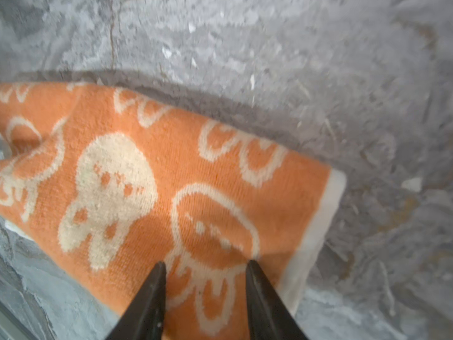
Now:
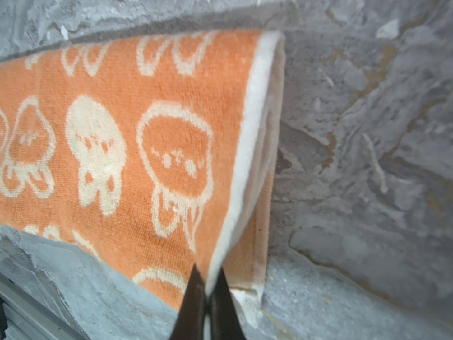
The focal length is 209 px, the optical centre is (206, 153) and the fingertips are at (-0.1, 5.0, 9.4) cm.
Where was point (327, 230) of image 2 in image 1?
[336, 333]
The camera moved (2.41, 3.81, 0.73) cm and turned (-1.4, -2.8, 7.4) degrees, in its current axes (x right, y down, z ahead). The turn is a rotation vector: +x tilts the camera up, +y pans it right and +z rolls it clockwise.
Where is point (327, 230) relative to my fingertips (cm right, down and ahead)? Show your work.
Same point in image 1: (336, 333)
Lens distortion: small, but non-square pixels can throw off triangulation
Depth by eye ≈ 9.2 cm
Right of the camera ≈ 5.3 cm
Down from the camera ≈ 3.1 cm
From the fingertips = (right, down, depth) - fingertips = (5.3, 3.1, 9.2) - (-0.1, 5.0, 9.4) = (5.4, -1.9, -0.2) cm
Between the fingers? no
